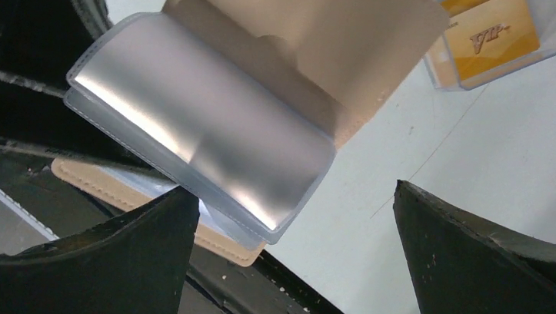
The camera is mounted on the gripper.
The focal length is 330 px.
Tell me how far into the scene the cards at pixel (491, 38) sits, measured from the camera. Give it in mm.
267 millimeters
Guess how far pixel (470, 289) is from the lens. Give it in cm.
8.1 centimeters
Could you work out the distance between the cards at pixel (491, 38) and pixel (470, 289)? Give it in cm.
26.5 centimeters
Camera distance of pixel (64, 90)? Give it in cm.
12.6 centimeters
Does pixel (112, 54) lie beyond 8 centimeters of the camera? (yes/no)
Yes
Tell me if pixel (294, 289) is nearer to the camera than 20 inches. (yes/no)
Yes
